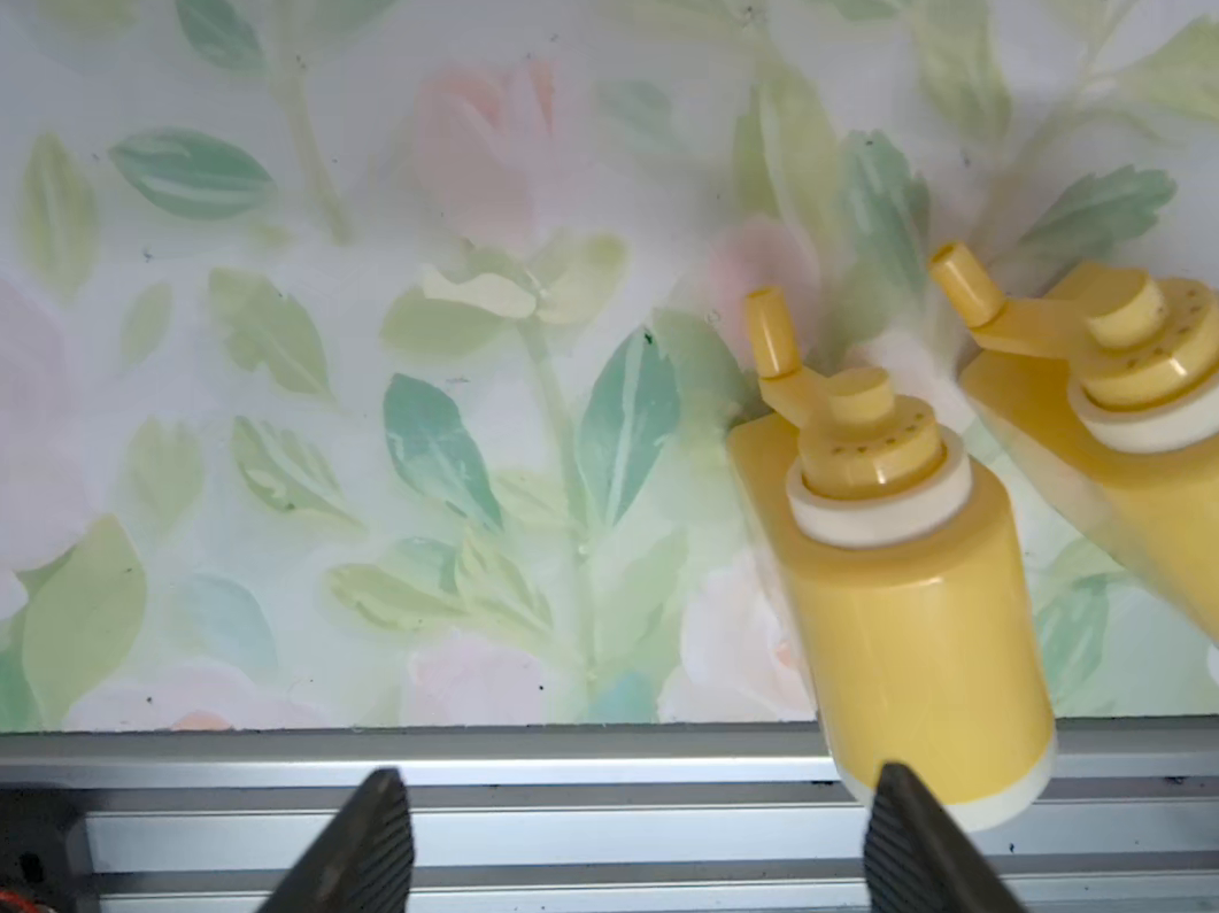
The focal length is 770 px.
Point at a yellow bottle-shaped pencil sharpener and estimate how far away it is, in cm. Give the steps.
Position in the image: (889, 523)
Edges: (784, 589), (1011, 513)
Apparent size = sqrt((1011 - 784)**2 + (589 - 513)**2) = 239 px
True size ~ 4.4 cm
Depth = focal length * true size / apparent size = 770 * 4.4 / 239 = 14.2 cm
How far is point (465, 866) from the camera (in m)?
0.254
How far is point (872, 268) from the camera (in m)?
0.209
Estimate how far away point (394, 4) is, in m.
0.185
